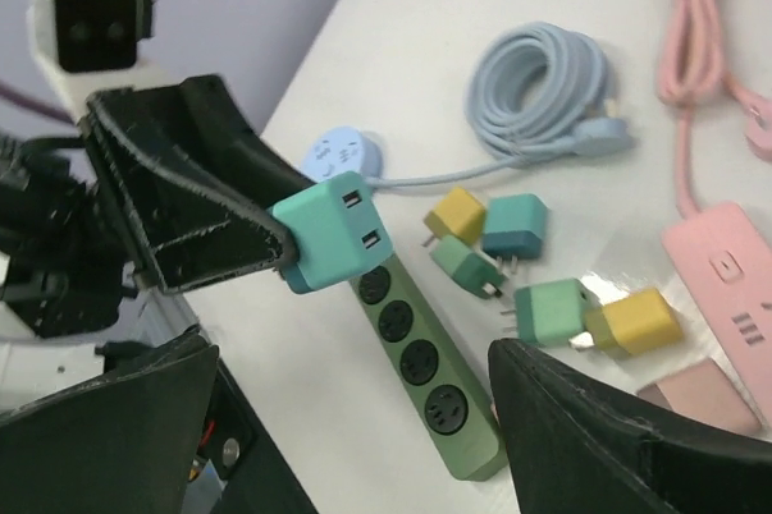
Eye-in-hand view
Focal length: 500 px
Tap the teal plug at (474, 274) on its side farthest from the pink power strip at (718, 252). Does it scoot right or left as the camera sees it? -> right
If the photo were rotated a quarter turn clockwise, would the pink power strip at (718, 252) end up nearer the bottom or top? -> bottom
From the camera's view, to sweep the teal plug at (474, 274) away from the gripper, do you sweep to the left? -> no
